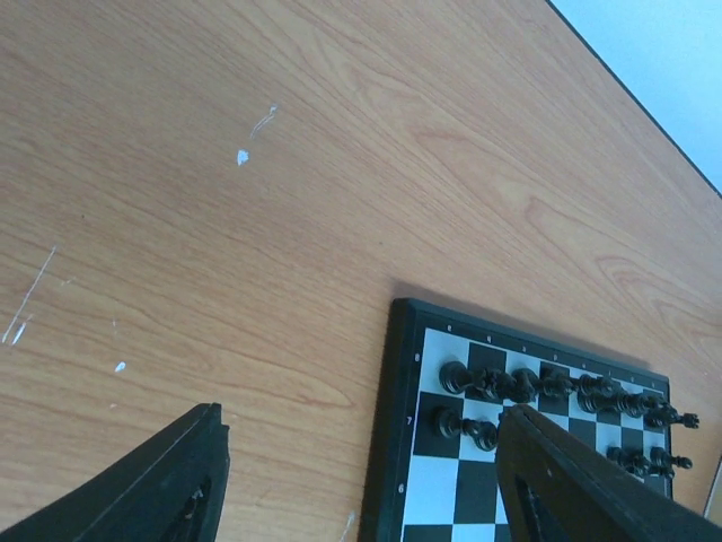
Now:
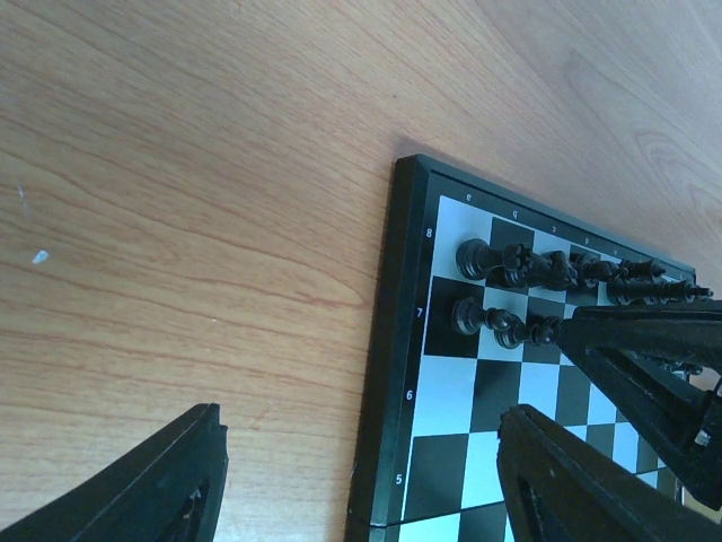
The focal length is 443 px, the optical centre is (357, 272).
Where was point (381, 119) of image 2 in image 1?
[370, 261]
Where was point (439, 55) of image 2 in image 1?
[417, 210]
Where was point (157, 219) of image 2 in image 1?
[200, 340]
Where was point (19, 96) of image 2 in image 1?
[121, 260]
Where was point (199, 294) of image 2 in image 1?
[224, 395]
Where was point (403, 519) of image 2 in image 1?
out of view
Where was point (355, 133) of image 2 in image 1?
[349, 273]
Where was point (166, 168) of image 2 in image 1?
[209, 303]
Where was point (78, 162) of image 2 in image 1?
[152, 301]
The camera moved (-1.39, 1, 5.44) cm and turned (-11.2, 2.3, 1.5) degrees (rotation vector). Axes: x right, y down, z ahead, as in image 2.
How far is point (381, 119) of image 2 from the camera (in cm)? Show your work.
In image 1: (370, 261)
Lens distortion: small
Corrected for the turn = (370, 261) rotated by (11.2, -2.3, -1.5) degrees = (351, 173)
Shift in y = 173 − 119 = 54 px
Pixels from centre = 173 − 272 = -99 px
Depth = (focal length × move down − pixels from centre × move ahead) ÷ shift = (443 × 1 − (-99) × 5.44) ÷ 54 = (443 − (-538.56)) ÷ 54 = 981.56 ÷ 54 = 18.2 cm
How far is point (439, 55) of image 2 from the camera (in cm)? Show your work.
In image 1: (417, 210)
Lens distortion: small
Corrected for the turn = (417, 210) rotated by (11.2, -2.3, -1.5) degrees = (399, 117)
Shift in y = 117 − 55 = 62 px
Pixels from centre = 117 − 272 = -155 px
Depth = (focal length × move down − pixels from centre × move ahead) ÷ shift = (443 × 1 − (-155) × 5.44) ÷ 62 = (443 − (-843.2)) ÷ 62 = 1286.2 ÷ 62 = 20.7 cm
